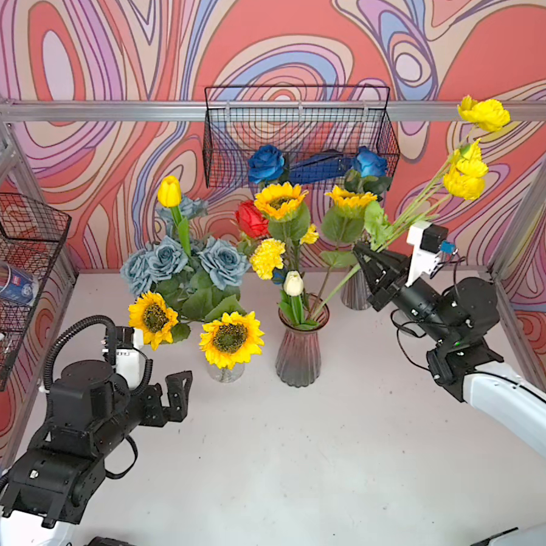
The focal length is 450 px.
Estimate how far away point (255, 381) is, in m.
1.005
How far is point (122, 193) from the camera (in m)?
1.075
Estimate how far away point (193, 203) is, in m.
0.804
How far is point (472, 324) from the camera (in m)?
0.589
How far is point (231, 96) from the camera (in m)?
0.912
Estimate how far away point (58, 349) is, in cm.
46.9
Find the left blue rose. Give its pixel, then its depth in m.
(266, 163), 0.755 m
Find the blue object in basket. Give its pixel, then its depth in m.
(329, 165), 0.917 m
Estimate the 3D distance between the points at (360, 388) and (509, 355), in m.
0.384
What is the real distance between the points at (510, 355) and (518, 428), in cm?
59.5
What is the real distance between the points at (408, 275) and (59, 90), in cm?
77.3
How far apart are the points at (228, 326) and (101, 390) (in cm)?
20.6
